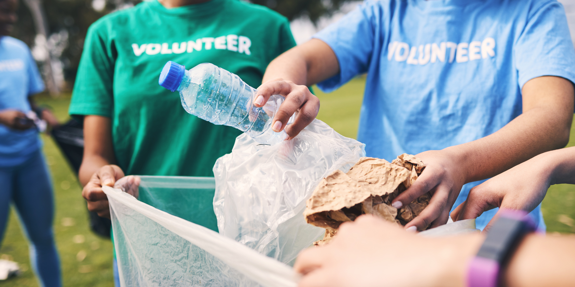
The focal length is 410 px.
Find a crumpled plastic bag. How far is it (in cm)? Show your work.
Pixel: (278, 188)
Edges: (225, 235), (337, 133)
Span in pixels = √((337 − 225)² + (235 − 133)²) = 151 px
True span ≈ 22.1 cm
Depth = focal length × true span ÷ span in pixels = 410 × 22.1 ÷ 151 = 60.0 cm
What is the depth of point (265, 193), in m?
0.58
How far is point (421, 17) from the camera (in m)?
0.77
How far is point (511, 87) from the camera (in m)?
0.70
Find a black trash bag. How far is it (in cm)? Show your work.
Pixel: (73, 158)
Edges: (64, 123), (106, 237)
Span in pixels = √((106 − 64)² + (237 − 123)²) = 121 px
True span ≈ 32.6 cm
Depth = focal length × true span ÷ span in pixels = 410 × 32.6 ÷ 121 = 110.5 cm
